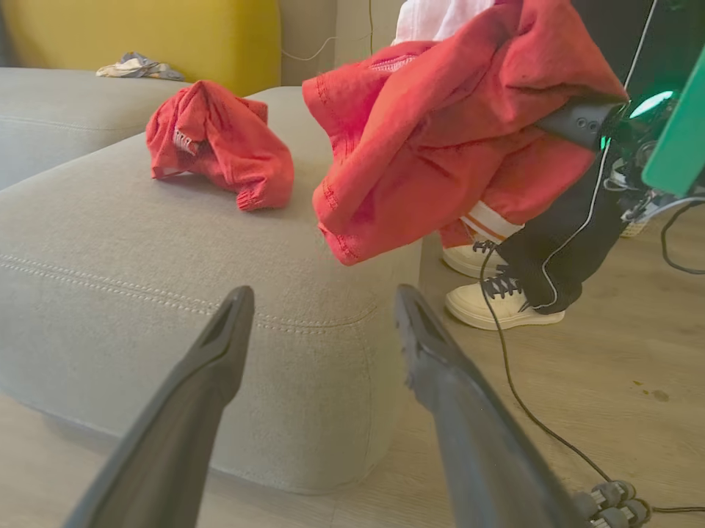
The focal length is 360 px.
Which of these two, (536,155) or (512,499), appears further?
(536,155)

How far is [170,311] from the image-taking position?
316 mm

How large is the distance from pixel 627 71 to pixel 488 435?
628mm

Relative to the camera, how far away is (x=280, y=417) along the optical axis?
1.084 ft

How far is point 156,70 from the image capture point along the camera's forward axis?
1033 mm

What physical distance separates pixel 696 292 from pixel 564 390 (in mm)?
702

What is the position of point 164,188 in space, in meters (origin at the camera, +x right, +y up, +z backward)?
(-0.227, 0.091, -0.420)

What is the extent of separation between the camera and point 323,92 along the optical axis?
24.5cm

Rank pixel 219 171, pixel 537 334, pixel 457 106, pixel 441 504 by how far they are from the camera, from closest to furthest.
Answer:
pixel 457 106
pixel 219 171
pixel 441 504
pixel 537 334

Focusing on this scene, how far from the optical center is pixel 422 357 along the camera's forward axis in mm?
84

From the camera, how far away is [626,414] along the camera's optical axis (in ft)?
2.267

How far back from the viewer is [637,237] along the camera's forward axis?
52.34 inches

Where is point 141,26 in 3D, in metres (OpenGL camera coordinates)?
(-0.687, 0.778, -1.098)

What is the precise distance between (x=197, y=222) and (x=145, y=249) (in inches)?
2.26

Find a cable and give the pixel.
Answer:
(528, 411)

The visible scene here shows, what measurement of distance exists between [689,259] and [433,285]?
3.112 ft

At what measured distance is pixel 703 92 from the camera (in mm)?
137

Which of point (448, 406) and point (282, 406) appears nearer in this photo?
point (448, 406)
